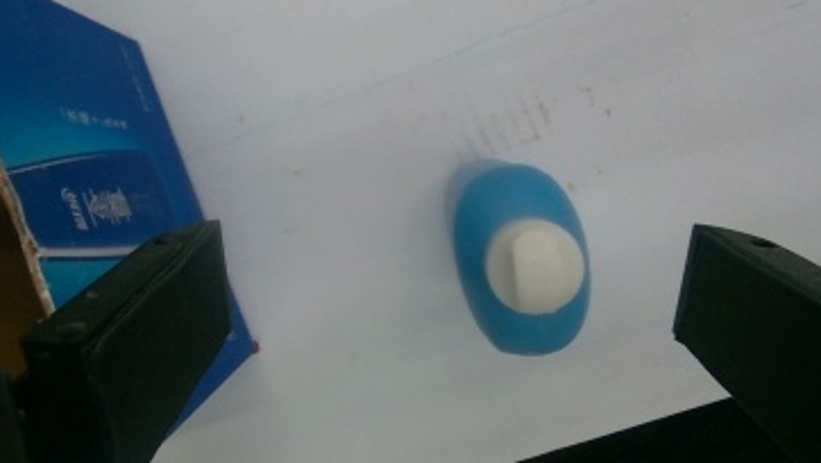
For my lab report, what is the width of the white cap in centimetres? Answer: 3.4 centimeters.
Find the distance between the box and the camera. Report lengths in centimetres. Answer: 22.1 centimeters.
